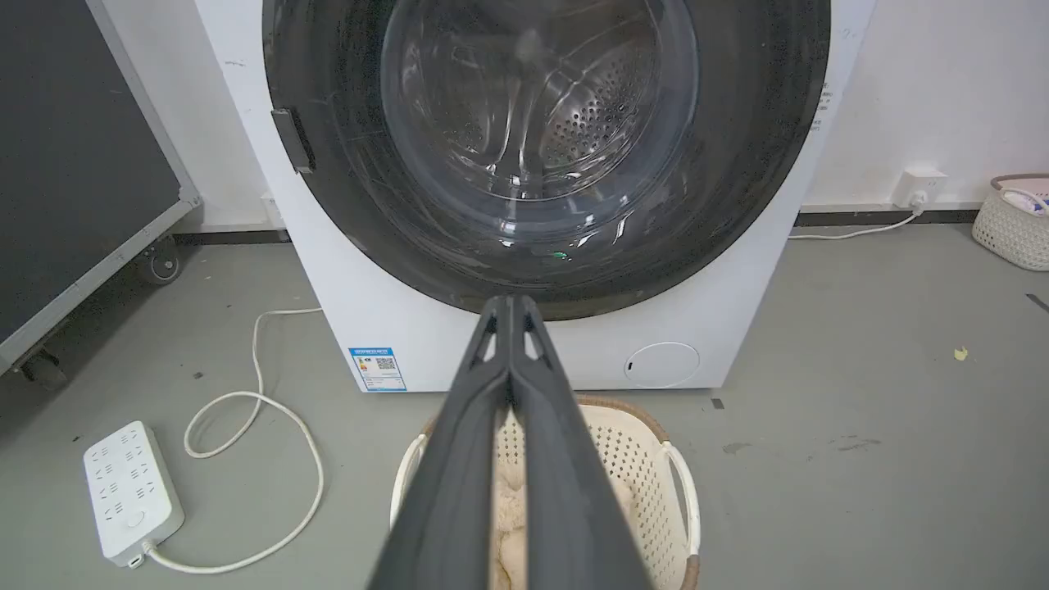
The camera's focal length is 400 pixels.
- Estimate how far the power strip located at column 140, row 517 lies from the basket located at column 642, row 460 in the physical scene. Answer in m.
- 0.696 m
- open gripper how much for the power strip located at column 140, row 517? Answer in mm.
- 114 mm
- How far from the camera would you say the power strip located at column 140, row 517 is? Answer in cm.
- 53.5 cm
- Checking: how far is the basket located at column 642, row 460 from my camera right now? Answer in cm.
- 49.4 cm
